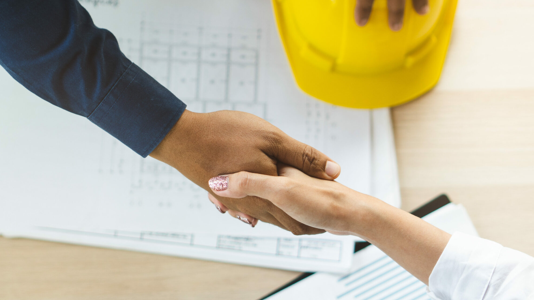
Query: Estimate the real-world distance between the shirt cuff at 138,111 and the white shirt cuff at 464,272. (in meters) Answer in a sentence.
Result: That's roughly 0.304 metres.
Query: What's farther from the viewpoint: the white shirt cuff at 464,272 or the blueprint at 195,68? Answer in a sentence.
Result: The blueprint sits farther back.
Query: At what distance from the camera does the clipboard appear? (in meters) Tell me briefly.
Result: Roughly 0.485 metres.
